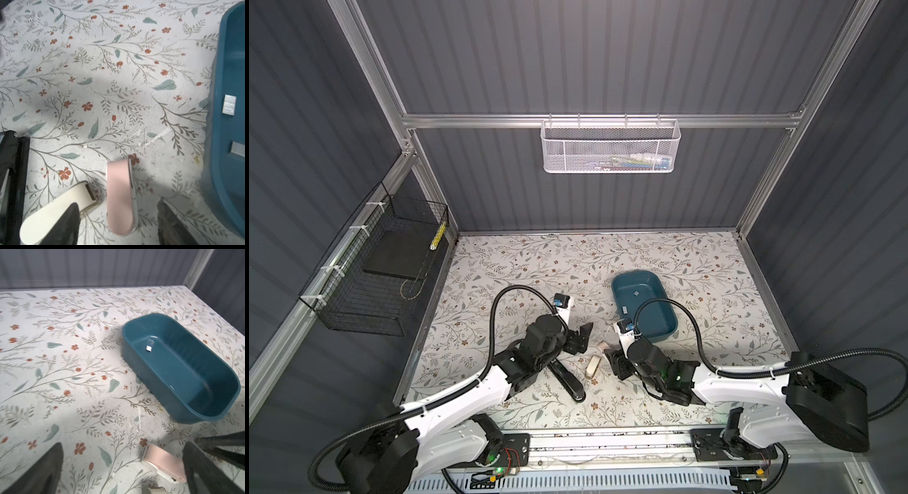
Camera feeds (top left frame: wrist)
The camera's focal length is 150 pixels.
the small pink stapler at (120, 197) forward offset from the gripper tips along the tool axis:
2.7 cm
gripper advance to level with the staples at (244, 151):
6.3 cm
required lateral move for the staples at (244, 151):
right
